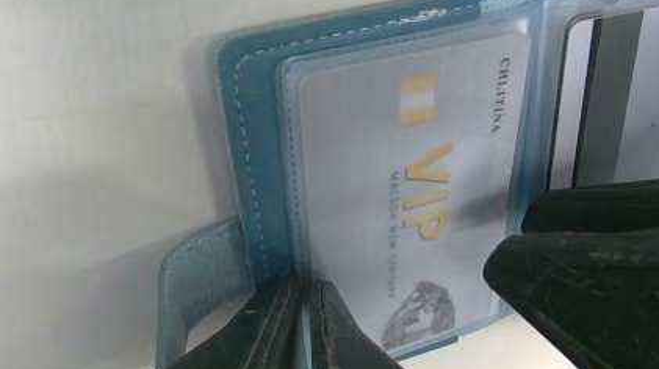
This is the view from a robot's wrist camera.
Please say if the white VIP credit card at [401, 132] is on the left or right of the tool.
Right
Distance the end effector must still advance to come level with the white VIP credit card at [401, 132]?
Around 0.6 inches
